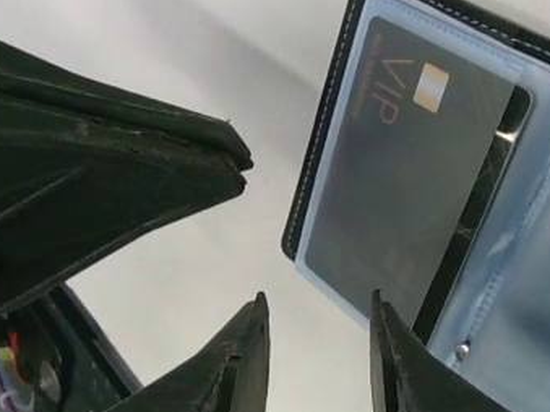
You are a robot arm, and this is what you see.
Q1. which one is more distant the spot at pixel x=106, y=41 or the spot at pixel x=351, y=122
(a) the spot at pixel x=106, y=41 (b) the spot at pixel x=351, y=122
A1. a

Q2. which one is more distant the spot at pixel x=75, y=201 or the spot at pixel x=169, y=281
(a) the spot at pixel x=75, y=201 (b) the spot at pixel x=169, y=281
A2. b

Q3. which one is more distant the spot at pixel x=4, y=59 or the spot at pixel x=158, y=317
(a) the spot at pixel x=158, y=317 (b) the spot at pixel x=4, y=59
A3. a

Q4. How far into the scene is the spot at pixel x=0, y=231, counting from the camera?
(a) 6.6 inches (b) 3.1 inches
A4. a

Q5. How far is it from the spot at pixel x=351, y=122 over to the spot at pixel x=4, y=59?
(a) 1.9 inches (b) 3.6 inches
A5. b

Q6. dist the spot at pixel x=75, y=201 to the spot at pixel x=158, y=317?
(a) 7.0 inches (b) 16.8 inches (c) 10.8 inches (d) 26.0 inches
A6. a

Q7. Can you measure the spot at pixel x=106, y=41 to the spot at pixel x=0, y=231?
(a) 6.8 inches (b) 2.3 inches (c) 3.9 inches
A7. a

